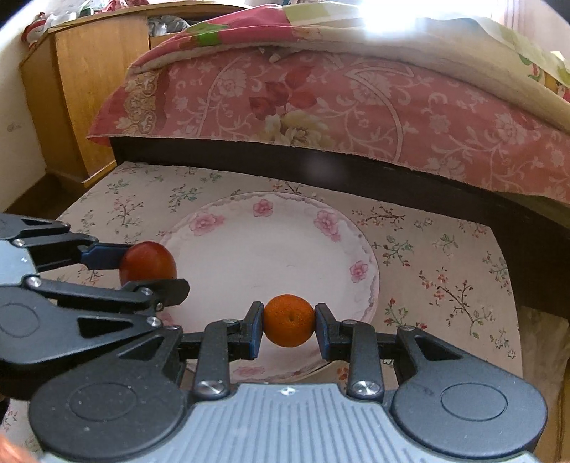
- Depth reading at point (225, 116)?
- 29.6 centimeters
- Does the camera see point (171, 203) at a greater distance than point (159, 340)? (yes/no)
- yes
- What is the distance between point (218, 329) and point (225, 116), measured point to point?
- 28.5 centimeters
